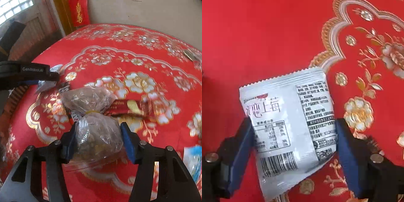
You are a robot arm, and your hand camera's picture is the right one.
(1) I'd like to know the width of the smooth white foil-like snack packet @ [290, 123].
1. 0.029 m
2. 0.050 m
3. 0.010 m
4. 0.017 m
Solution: 2.
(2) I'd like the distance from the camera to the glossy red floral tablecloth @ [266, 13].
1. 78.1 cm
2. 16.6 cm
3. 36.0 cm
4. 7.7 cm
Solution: 2.
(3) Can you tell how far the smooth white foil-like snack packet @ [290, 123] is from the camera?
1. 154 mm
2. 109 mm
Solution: 2.
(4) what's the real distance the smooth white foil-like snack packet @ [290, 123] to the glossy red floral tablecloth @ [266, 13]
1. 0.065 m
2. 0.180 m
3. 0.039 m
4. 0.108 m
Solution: 4.
